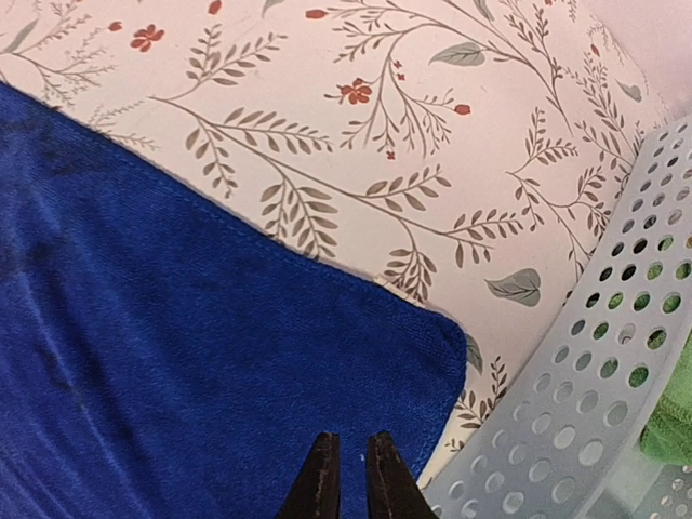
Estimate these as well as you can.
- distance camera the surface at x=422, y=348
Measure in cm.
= 15.0
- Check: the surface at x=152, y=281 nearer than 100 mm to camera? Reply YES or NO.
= NO
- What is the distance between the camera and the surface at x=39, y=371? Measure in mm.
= 128
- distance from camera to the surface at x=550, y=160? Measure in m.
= 0.166
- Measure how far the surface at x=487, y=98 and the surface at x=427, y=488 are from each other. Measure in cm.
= 19.4
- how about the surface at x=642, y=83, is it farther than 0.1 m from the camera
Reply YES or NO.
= YES
